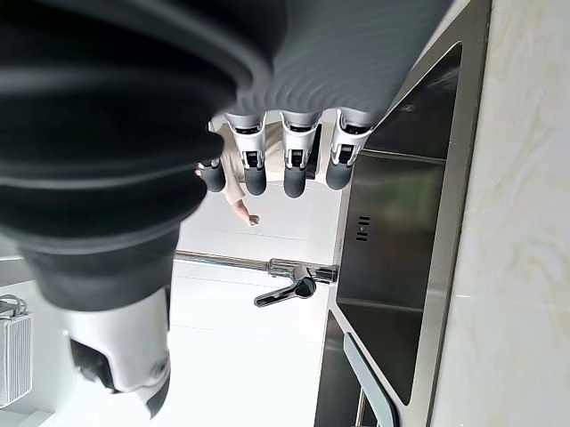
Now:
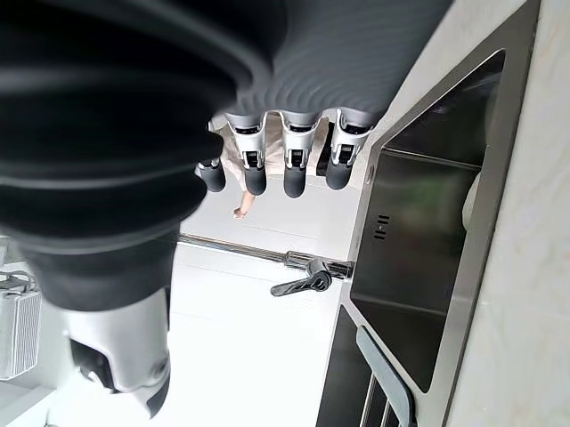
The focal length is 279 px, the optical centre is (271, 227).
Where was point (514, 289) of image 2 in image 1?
[482, 294]
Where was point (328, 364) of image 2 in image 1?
[320, 371]
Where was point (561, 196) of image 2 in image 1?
[522, 194]
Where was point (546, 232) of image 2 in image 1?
[509, 233]
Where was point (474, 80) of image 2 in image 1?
[436, 76]
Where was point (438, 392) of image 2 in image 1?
[418, 402]
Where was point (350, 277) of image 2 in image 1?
[335, 281]
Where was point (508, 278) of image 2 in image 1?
[476, 283]
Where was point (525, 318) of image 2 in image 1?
[495, 326]
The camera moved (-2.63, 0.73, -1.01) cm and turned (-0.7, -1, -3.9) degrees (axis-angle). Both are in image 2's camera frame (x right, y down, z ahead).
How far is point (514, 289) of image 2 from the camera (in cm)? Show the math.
Match in image 1: (482, 294)
Lens distortion: small
Corrected for the turn = (482, 294) rotated by (0.7, 1, 3.9) degrees = (484, 306)
Shift in x = 484 − 514 = -30 px
Pixels from centre = 484 − 271 = 213 px
Depth = (focal length × move right − pixels from centre × move ahead) / shift = (279 × (-2.63) − 213 × (-1.01)) / (-30) = (-733.77 − (-215.13)) / (-30) = -518.64 / (-30) = 17.3 cm
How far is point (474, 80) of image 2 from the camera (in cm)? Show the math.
Match in image 1: (436, 76)
Lens distortion: small
Corrected for the turn = (436, 76) rotated by (0.7, 1, 3.9) degrees = (454, 82)
Shift in x = 454 − 474 = -20 px
Pixels from centre = 454 − 271 = 183 px
Depth = (focal length × move right − pixels from centre × move ahead) / shift = (279 × (-2.63) − 183 × (-1.01)) / (-20) = (-733.77 − (-184.83)) / (-20) = -548.94 / (-20) = 27.4 cm
